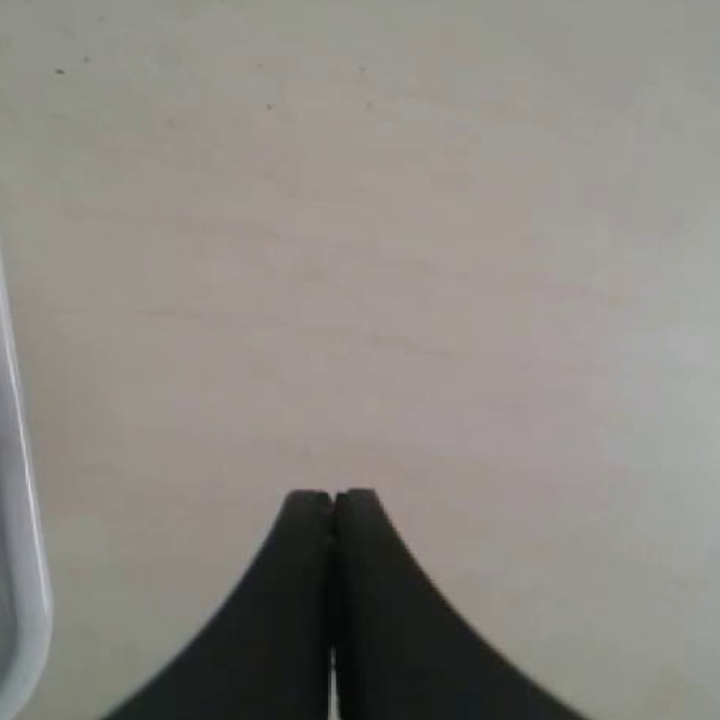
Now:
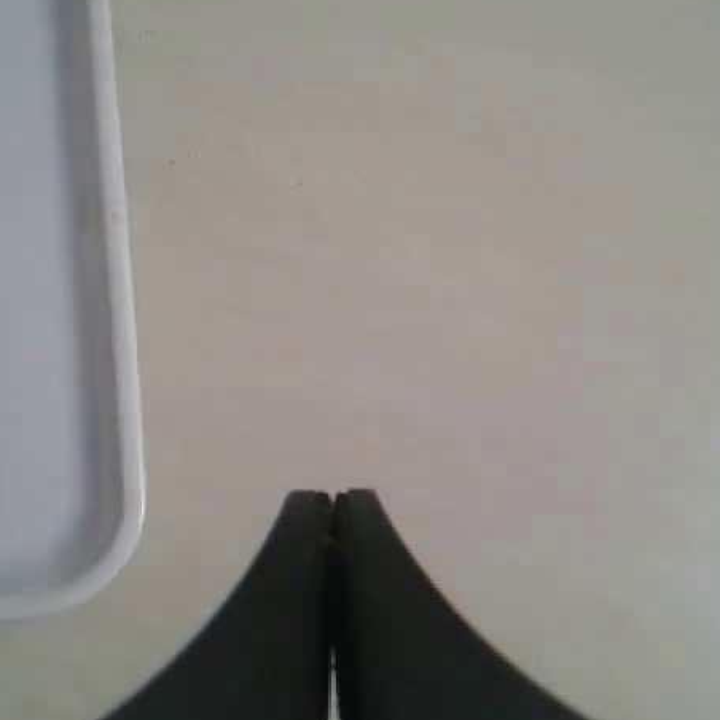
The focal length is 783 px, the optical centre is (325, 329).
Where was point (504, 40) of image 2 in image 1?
out of view
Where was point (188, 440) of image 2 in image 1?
[110, 509]
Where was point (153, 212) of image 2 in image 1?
[32, 167]
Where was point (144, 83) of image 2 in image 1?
out of view
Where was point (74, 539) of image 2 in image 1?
out of view
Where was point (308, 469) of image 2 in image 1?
hidden
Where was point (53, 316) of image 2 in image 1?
out of view
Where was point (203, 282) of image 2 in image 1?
[119, 278]
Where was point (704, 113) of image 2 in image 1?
out of view
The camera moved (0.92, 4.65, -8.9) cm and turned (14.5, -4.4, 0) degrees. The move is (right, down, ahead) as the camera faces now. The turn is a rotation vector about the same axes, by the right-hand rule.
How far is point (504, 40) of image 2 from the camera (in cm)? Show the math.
Same point in image 1: out of view, so can't triangulate
Estimated depth ≈ 27.1 cm
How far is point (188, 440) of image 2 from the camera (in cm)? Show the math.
Same point in image 1: (110, 509)
Lens distortion: small
Corrected for the turn = (110, 509) rotated by (-14.5, 4.4, 0) degrees = (156, 730)
Disparity in y = 730 − 440 = 290 px
Pixels from centre = 730 − 329 = 401 px
Depth = (focal length × move down − pixels from centre × move ahead) ÷ disparity = (783 × 4.65 − 401 × (-8.9)) ÷ 290 = (3640.95 − (-3568.9)) ÷ 290 = 7209.85 ÷ 290 = 24.9 cm
